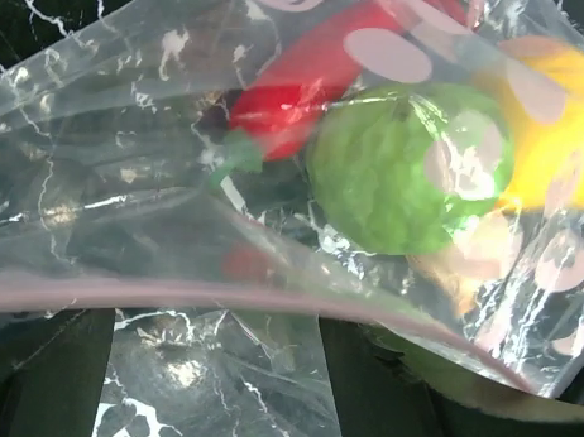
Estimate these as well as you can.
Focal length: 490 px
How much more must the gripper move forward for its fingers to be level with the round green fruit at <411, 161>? About 3 inches.
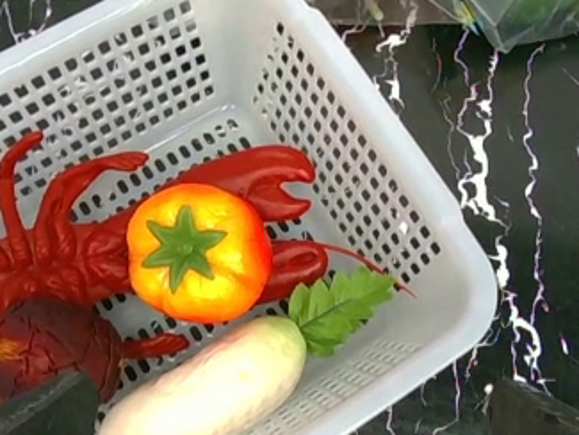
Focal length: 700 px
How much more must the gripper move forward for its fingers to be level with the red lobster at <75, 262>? About 8 inches.
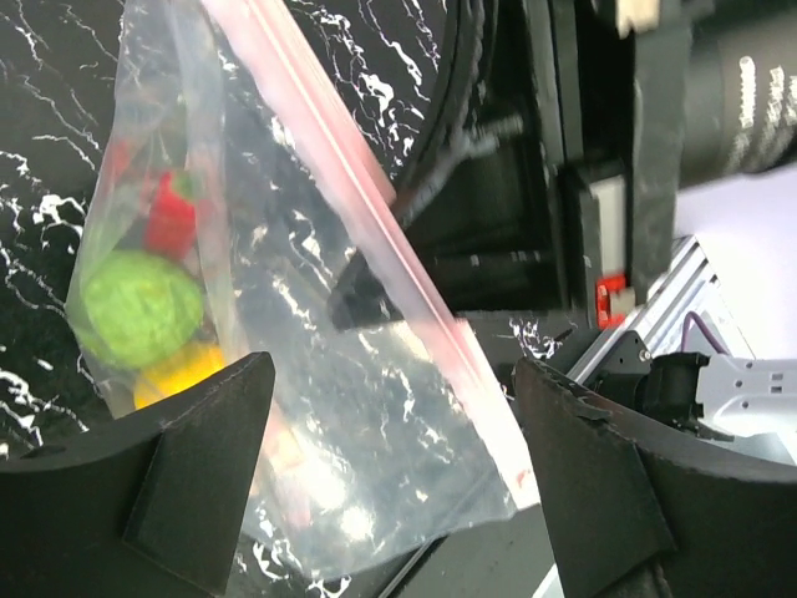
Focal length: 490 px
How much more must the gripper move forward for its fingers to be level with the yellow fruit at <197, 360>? About 4 inches.
